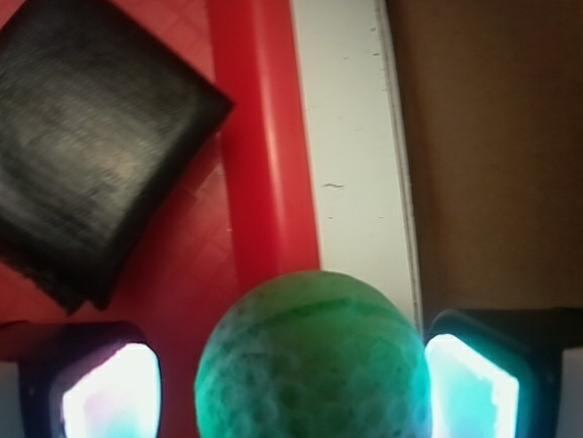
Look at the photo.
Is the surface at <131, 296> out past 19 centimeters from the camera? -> no
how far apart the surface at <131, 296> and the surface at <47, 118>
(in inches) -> 1.7
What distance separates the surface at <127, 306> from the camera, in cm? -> 7.9
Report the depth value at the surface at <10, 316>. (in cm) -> 7.3
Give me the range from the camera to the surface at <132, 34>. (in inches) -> 2.5
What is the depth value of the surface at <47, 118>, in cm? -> 5.7
